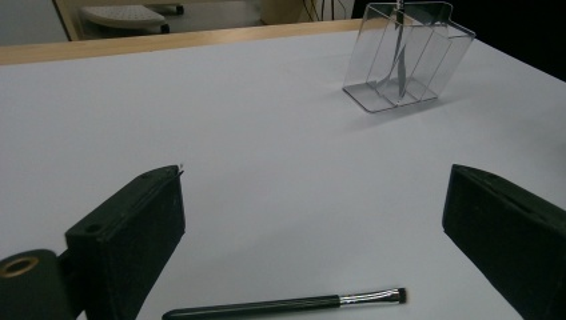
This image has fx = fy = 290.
[request] So how far away from us is the spot at <383, 166> in this picture (cm)? Return JSON.
[reply] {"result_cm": 27.4}
[request] Work out which of the spot at <322, 98> and the spot at <163, 251> is closer to the camera. Return JSON.
[reply] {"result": "spot at <163, 251>"}
[request] In three-dimensional space, how far apart are the spot at <163, 251> and the spot at <418, 278> (cm)? Return JSON.
[reply] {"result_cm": 18.2}
